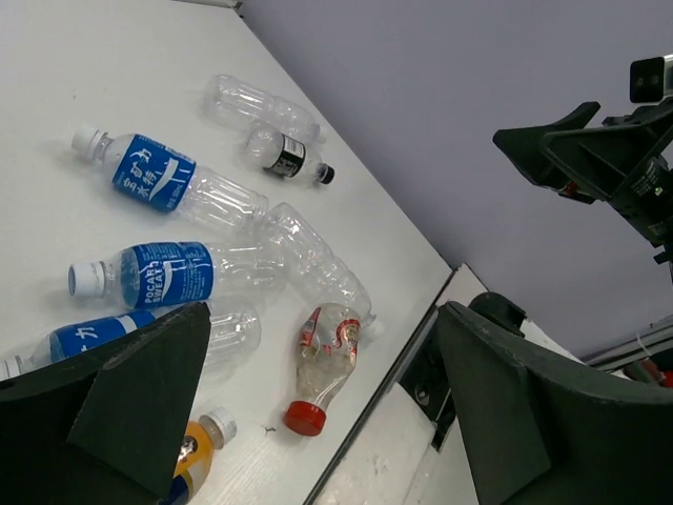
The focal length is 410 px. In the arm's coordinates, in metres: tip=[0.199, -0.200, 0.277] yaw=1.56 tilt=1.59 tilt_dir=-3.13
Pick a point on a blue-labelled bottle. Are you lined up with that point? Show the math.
Blue-labelled bottle: pixel (158, 274)
Going straight down, the gripper lands at: (120, 463)
Gap right in the image ≈ -0.029 m (measured in the arm's xy plane; from this camera angle, the point appears right of the landing spot)
Gap up in the image ≈ 0.135 m
Image right, in the arm's axes = (cos(yaw), sin(yaw)) = (cos(1.56), sin(1.56)) = (0.011, 1.000)
Image up, in the arm's axes = (-sin(yaw), cos(yaw)) = (-1.000, 0.011)
Move = gap right * image right + gap up * image up = -0.029 * (0.011, 1.000) + 0.135 * (-1.000, 0.011) = (-0.135, -0.028) m
Goal = tip + move = (0.199, -0.200) + (-0.135, -0.028) = (0.064, -0.228) m
Distance to move = sqrt((-0.135)^2 + (-0.028)^2) = 0.138 m
Lined up (within 0.02 m)? 0.138 >= 0.02, so no
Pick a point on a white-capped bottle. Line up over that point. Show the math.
White-capped bottle: pixel (158, 176)
Going straight down, the gripper lands at: (120, 463)
Gap right in the image ≈ -0.061 m (measured in the arm's xy plane; from this camera angle, the point appears right of the landing spot)
Gap up in the image ≈ 0.250 m
Image right, in the arm's axes = (cos(yaw), sin(yaw)) = (cos(1.56), sin(1.56)) = (0.011, 1.000)
Image up, in the arm's axes = (-sin(yaw), cos(yaw)) = (-1.000, 0.011)
Move = gap right * image right + gap up * image up = -0.061 * (0.011, 1.000) + 0.250 * (-1.000, 0.011) = (-0.251, -0.058) m
Goal = tip + move = (0.199, -0.200) + (-0.251, -0.058) = (-0.052, -0.258) m
Distance to move = sqrt((-0.251)^2 + (-0.058)^2) = 0.258 m
Lined up before moving (within 0.02 m)? 0.258 >= 0.02, so no
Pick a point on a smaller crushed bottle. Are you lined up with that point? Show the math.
Smaller crushed bottle: pixel (330, 334)
Going straight down, the gripper lands at: (120, 463)
Gap right in the image ≈ 0.171 m
Gap up in the image ≈ 0.157 m
Image right, in the arm's axes = (cos(yaw), sin(yaw)) = (cos(1.56), sin(1.56)) = (0.011, 1.000)
Image up, in the arm's axes = (-sin(yaw), cos(yaw)) = (-1.000, 0.011)
Move = gap right * image right + gap up * image up = 0.171 * (0.011, 1.000) + 0.157 * (-1.000, 0.011) = (-0.155, 0.173) m
Goal = tip + move = (0.199, -0.200) + (-0.155, 0.173) = (0.044, -0.027) m
Distance to move = sqrt((-0.155)^2 + 0.173^2) = 0.232 m
Lined up (within 0.02 m)? 0.232 >= 0.02, so no
